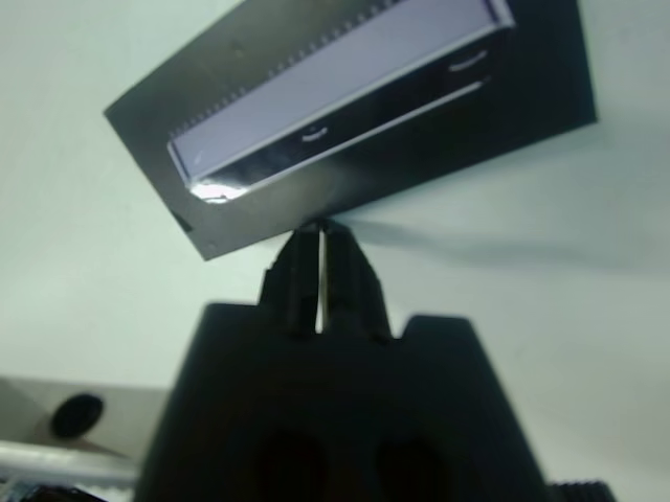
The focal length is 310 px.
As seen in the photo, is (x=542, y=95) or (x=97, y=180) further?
(x=97, y=180)

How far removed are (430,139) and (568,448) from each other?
6.22 inches

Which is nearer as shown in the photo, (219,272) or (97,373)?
(219,272)

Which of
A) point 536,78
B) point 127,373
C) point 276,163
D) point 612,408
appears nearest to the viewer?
point 536,78

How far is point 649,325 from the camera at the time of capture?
0.102 metres

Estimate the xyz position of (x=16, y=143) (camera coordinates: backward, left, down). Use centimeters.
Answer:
(-13.2, 13.2, -4.8)

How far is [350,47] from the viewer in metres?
0.078

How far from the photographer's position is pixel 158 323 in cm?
17.0

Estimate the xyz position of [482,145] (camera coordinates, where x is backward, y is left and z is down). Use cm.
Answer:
(-8.6, -4.6, -3.0)

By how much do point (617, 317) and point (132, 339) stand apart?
0.229 metres

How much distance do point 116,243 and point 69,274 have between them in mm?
48

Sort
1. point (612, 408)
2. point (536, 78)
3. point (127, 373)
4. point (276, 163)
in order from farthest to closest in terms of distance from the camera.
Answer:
point (127, 373), point (612, 408), point (276, 163), point (536, 78)

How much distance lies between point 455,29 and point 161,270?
0.477 ft

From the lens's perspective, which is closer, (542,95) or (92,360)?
(542,95)

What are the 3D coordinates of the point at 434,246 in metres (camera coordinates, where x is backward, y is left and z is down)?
(-0.108, -0.041, -0.002)

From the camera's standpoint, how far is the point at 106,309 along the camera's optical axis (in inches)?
6.90

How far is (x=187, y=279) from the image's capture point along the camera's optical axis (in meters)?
0.148

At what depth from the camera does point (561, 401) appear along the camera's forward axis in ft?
0.417

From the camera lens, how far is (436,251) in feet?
0.357

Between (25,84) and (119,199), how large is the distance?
0.177 feet

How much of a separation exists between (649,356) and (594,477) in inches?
3.33

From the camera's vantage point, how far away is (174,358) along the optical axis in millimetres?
183

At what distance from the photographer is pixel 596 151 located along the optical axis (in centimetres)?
8.3
